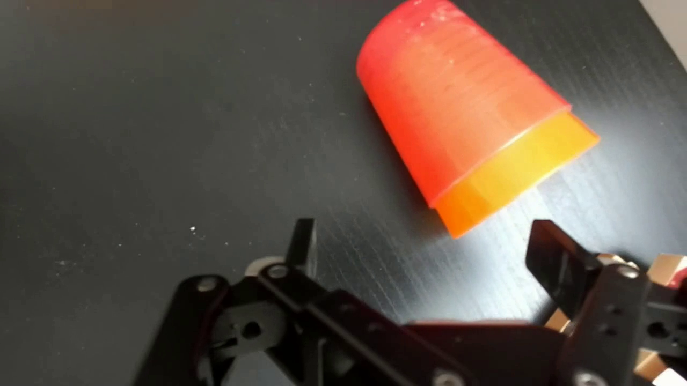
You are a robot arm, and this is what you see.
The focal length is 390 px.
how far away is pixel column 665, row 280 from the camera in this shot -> 18.6 centimetres.
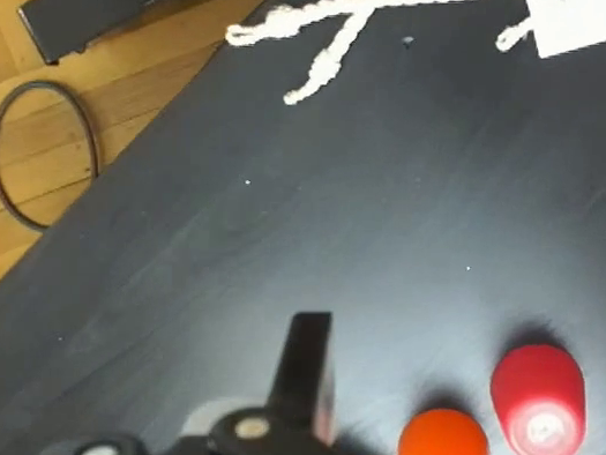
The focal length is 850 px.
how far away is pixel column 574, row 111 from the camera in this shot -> 62.4 centimetres.
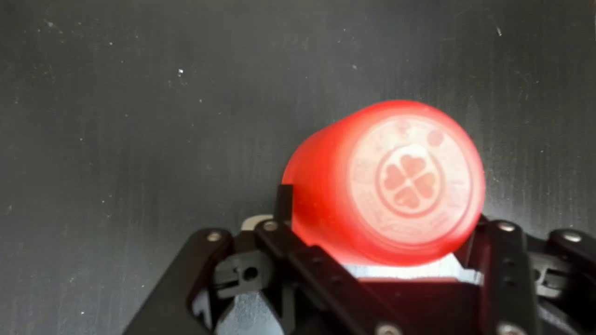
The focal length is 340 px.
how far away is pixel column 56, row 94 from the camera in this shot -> 20.2 centimetres.
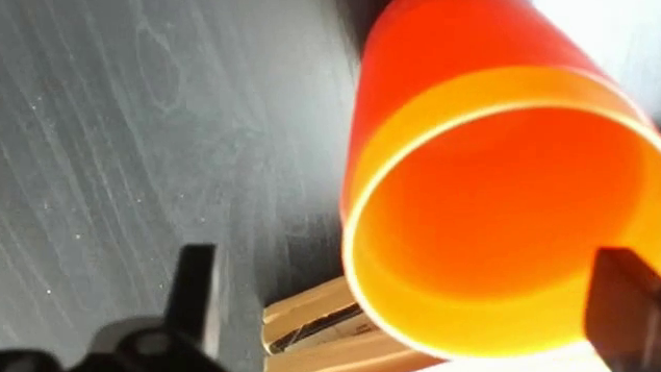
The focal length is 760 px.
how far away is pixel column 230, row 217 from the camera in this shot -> 30.2 centimetres.
